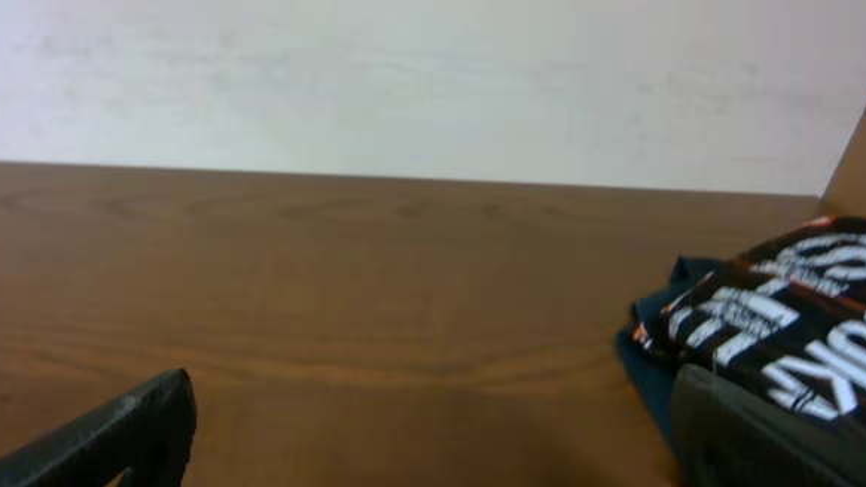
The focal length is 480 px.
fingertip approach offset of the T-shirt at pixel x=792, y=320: 14 cm.
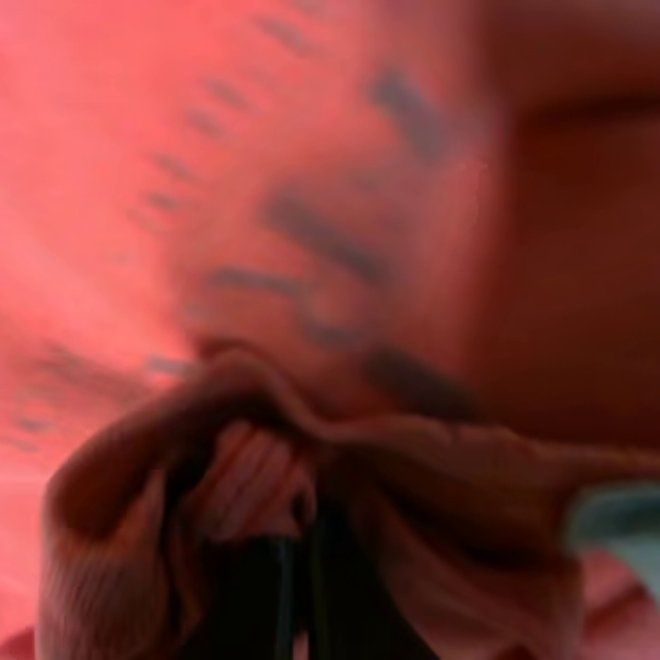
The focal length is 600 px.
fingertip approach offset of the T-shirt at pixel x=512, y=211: 2 cm.
